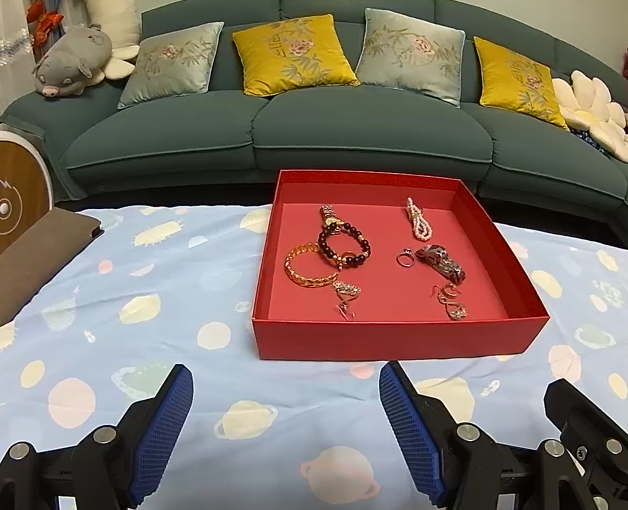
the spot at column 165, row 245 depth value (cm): 35.1
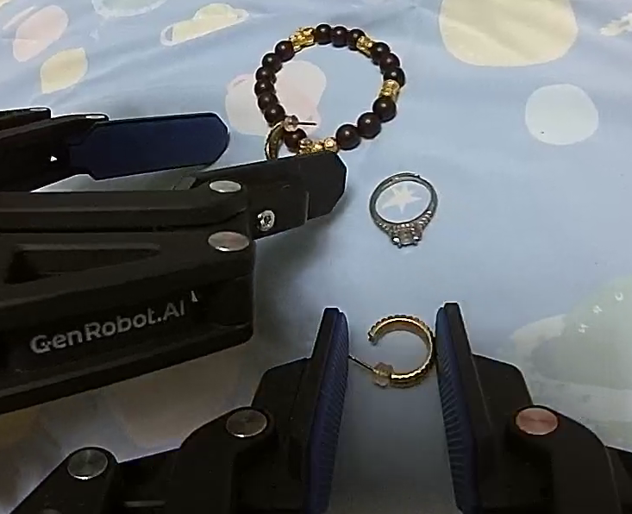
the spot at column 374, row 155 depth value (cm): 16.8
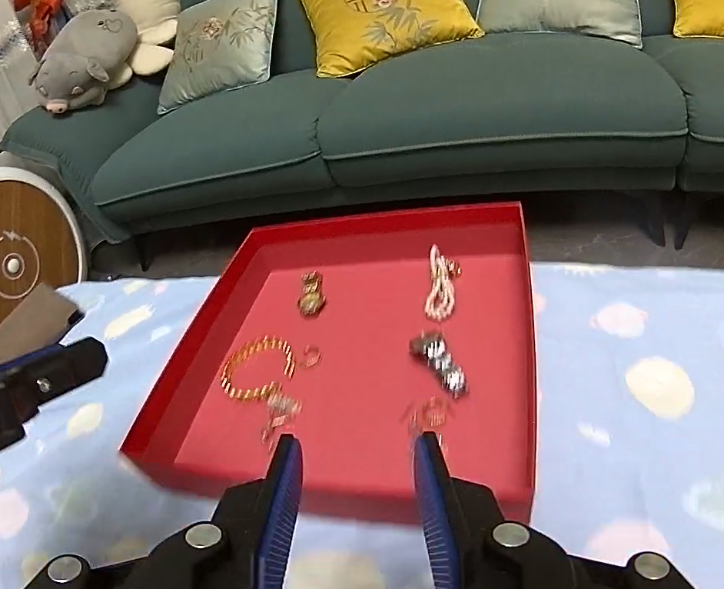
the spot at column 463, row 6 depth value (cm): 102.1
